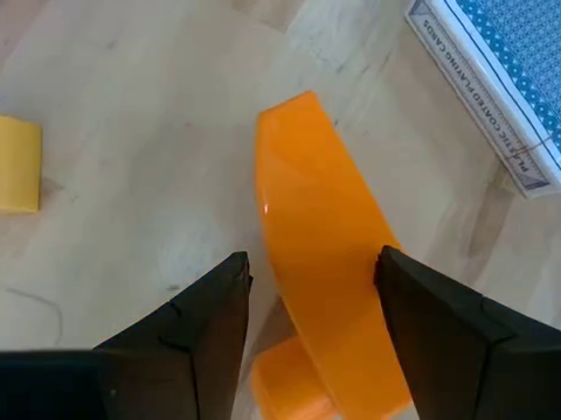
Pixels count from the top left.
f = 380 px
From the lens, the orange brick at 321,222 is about 11.4 centimetres away.
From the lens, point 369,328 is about 11.0 centimetres away.
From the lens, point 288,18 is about 15.3 centimetres away.
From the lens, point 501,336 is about 6.1 centimetres away.
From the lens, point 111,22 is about 14.9 centimetres away.
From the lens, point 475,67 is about 13.7 centimetres away.
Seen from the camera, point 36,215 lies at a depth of 13.9 centimetres.
